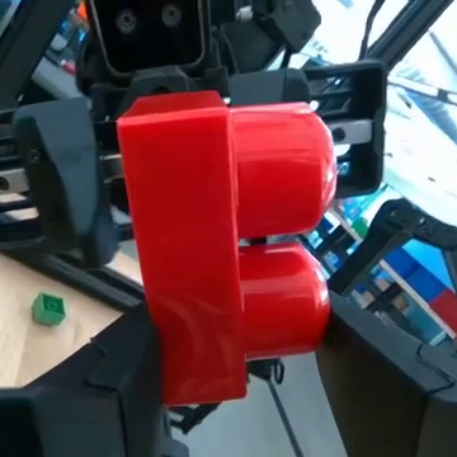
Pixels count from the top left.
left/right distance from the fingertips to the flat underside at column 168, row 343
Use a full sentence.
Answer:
Lining my fingers up with the flat underside at column 168, row 343 takes a sideways move of 0.7 in to the left.
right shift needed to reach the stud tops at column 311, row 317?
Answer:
Yes.
